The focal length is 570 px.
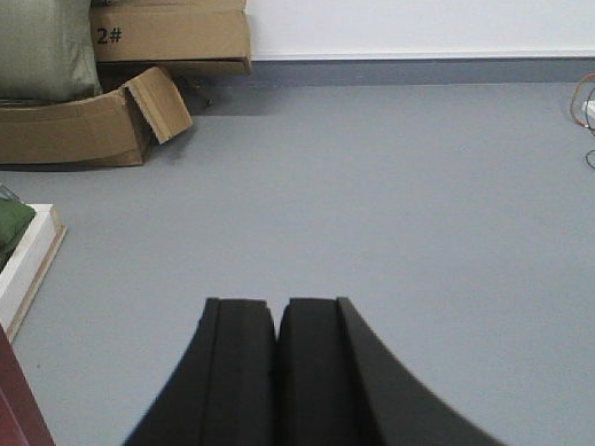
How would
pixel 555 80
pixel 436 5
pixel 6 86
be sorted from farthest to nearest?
1. pixel 555 80
2. pixel 436 5
3. pixel 6 86

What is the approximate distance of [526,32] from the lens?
213.6cm

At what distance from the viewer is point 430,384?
46.99 inches

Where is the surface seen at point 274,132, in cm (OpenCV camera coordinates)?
(-8.1, -31.8, 197.5)

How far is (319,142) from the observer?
1.922 metres

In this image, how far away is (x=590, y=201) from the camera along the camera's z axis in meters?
1.675

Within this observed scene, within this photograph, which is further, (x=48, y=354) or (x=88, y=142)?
(x=88, y=142)

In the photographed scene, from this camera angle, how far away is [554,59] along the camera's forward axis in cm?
219.5

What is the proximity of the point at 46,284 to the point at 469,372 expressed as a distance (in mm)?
1005

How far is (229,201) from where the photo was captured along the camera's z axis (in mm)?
1669

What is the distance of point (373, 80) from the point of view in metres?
2.239

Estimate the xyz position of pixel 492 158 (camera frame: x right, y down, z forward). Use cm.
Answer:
(62.2, -20.7, 184.2)

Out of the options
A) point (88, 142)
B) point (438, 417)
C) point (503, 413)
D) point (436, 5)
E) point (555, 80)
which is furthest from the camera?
point (555, 80)

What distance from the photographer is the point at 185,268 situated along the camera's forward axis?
57.07 inches

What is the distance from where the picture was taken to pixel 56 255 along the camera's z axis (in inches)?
58.39

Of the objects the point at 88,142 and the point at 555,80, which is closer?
the point at 88,142

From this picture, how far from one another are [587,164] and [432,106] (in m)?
0.561

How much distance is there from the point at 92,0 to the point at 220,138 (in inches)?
24.21

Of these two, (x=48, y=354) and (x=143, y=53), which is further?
(x=143, y=53)

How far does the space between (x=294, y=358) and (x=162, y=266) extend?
4.558ft

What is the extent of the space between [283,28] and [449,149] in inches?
30.22

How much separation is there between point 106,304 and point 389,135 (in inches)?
43.03

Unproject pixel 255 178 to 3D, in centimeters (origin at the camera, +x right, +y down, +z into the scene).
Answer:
(-13.2, -13.9, 175.6)
